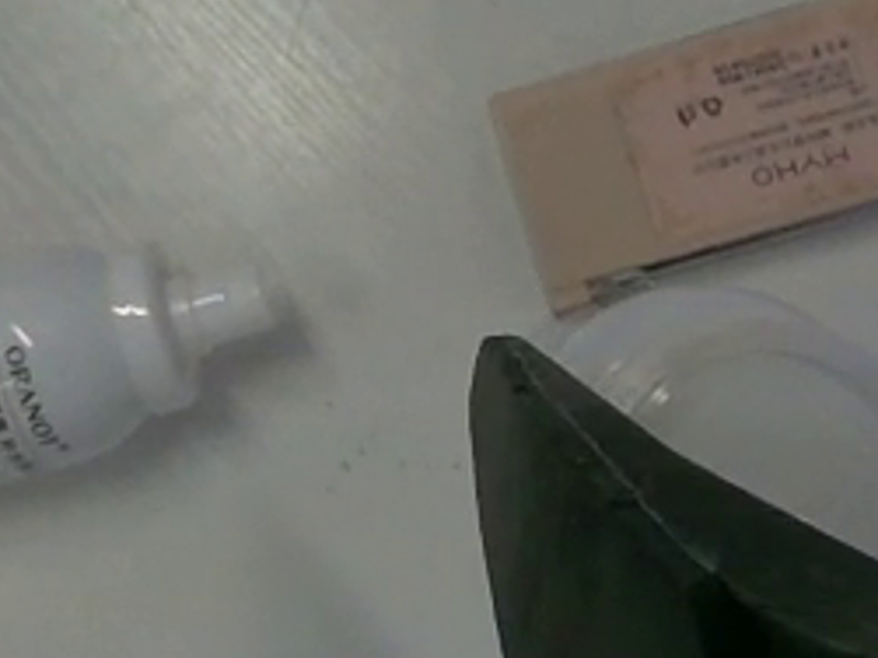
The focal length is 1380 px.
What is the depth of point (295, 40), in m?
0.296
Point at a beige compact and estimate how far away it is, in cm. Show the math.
Location: (781, 124)
Edges: (754, 19), (812, 225)
Size in the image = √((812 − 754)² + (225 − 19)²) = 214 px
True size ≈ 4.2 cm
Depth = focal length × true size / size in the image = 1380 × 4.2 / 214 = 27.1 cm
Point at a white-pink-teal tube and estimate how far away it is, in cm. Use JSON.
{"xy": [33, 362], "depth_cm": 25.4}
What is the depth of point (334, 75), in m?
0.294
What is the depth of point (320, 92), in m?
0.294
